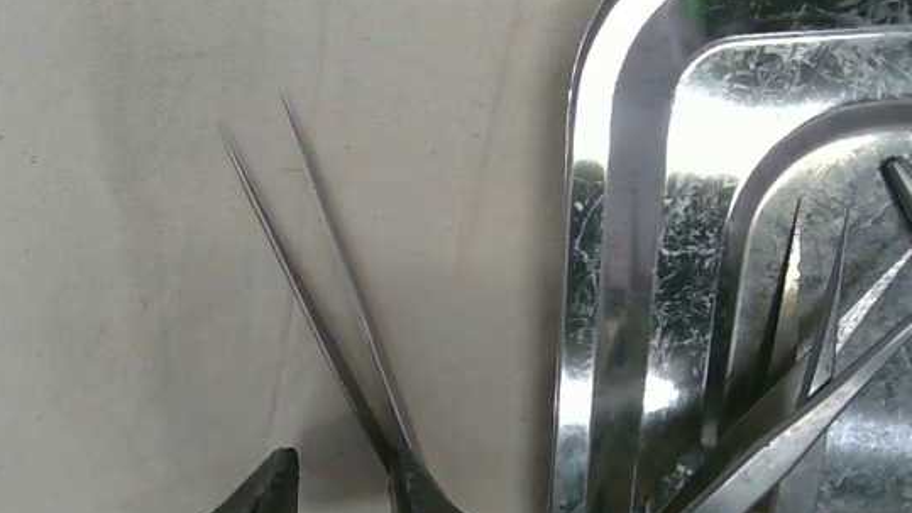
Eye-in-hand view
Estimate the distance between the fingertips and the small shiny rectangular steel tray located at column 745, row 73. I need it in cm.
About 11.2 cm.
